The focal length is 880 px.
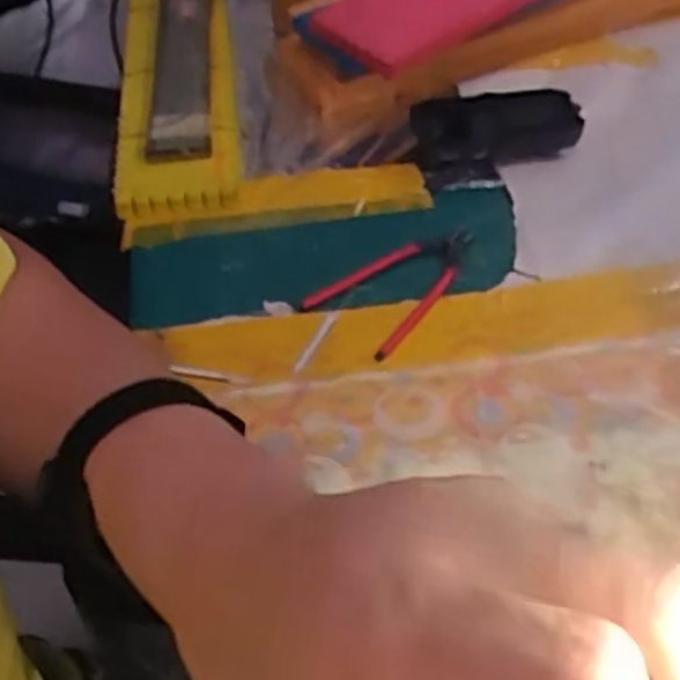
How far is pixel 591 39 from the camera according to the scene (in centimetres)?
79.3

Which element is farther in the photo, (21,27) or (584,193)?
(21,27)

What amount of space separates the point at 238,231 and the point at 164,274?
0.202 feet

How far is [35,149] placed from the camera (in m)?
1.126

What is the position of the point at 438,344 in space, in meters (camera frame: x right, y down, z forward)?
(0.056, 0.002, 0.501)

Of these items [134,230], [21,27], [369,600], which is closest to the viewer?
[369,600]

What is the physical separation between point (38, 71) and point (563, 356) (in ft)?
2.679

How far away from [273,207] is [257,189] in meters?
0.018

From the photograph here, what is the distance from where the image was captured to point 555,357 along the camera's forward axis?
49.1 cm

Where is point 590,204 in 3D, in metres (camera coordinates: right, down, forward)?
(0.173, -0.094, 0.617)

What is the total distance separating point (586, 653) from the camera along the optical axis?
0.155 metres

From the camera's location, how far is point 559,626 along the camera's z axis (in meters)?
0.160

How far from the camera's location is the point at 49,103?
1.078 m

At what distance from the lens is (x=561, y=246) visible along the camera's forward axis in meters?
0.583

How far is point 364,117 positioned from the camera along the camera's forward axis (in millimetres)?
691

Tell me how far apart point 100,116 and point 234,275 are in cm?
58.2

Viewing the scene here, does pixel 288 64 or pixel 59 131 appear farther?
pixel 59 131

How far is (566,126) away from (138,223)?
316 mm

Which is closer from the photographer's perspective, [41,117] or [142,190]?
[142,190]

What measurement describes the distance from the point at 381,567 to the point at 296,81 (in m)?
0.579

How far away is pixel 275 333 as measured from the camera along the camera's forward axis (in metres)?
0.505

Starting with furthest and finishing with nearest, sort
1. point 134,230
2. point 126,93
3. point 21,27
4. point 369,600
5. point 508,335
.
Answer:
1. point 21,27
2. point 126,93
3. point 134,230
4. point 508,335
5. point 369,600

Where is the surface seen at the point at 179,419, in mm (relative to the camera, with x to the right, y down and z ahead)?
(-58, 29, 319)
